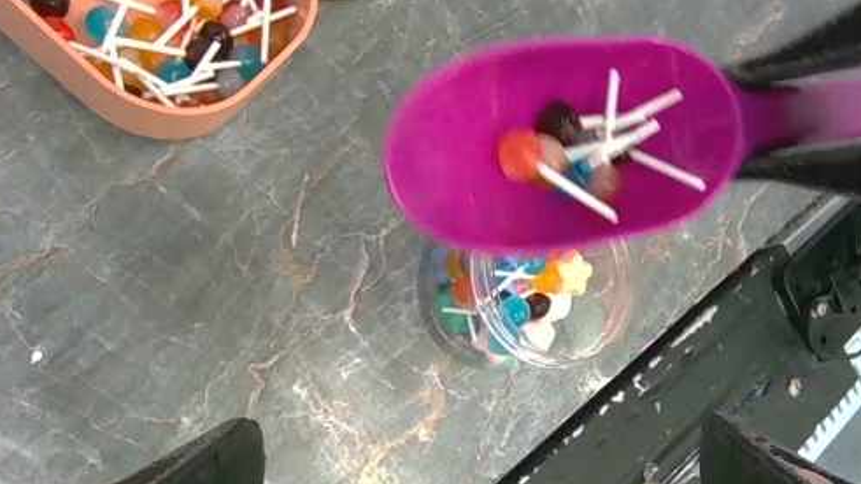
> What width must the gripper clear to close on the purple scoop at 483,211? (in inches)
2.4
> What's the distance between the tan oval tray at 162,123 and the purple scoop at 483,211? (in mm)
140
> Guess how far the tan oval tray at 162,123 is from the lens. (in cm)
27.9
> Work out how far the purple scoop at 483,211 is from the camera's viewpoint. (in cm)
21.9
